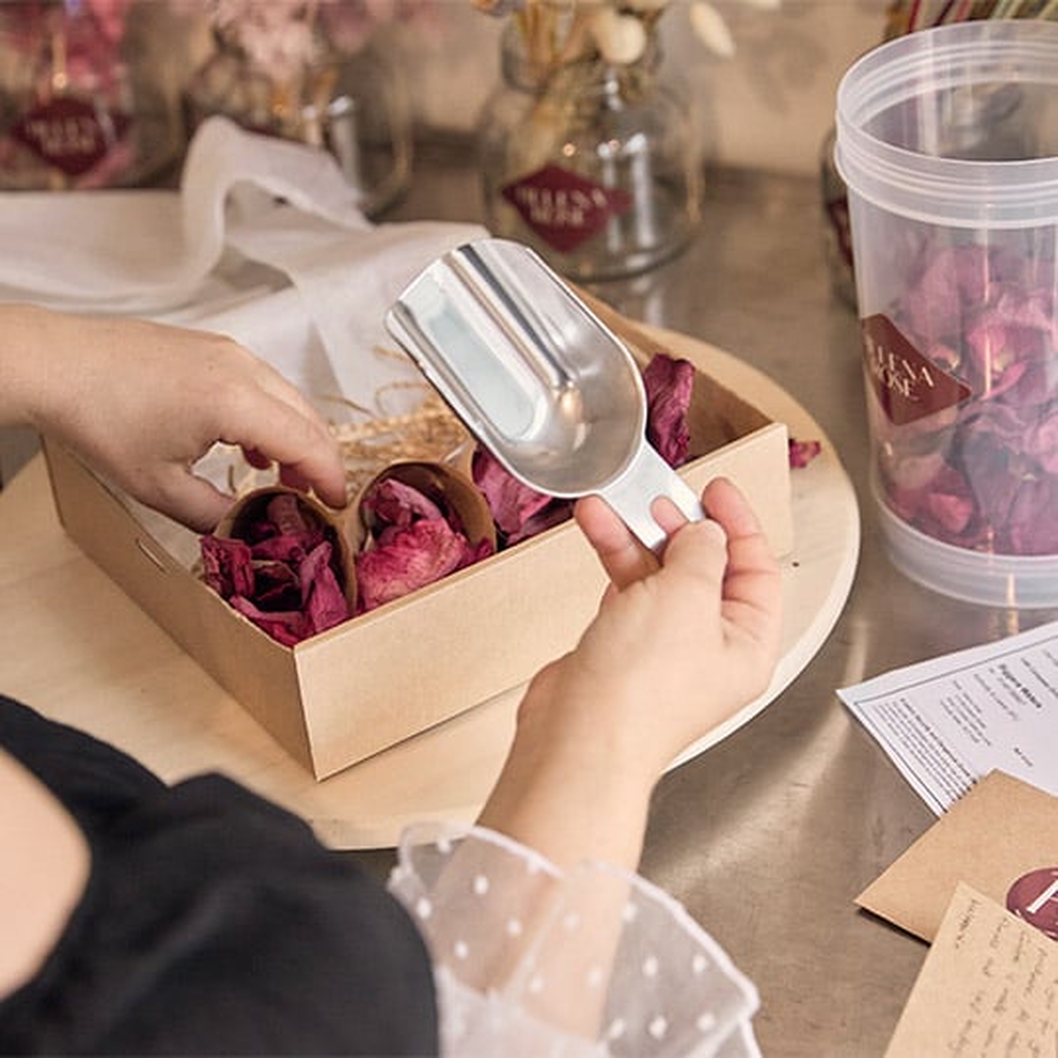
Prompt: Say whether the kraft paper box is located less than 2m from the camera that shot this. True or false?
Response: True

Prompt: How far from the camera would you say the metal scoop is?
Response: 1.39m

Prompt: How far into the scene is the red gift tag at (565, 206), counting from the camera?
Response: 1.77m

Prompt: Depth estimate for the white sheer polka dot sleeve at (563, 957), please.
Response: 1.15m

Prompt: Tell me the distance from the viewpoint to the glass jar at (588, 163).
Response: 1.77m

Prompt: Pixel (896, 390) — depth?
Response: 1.47m

Prompt: the depth at pixel (759, 655)?
Response: 1.24m

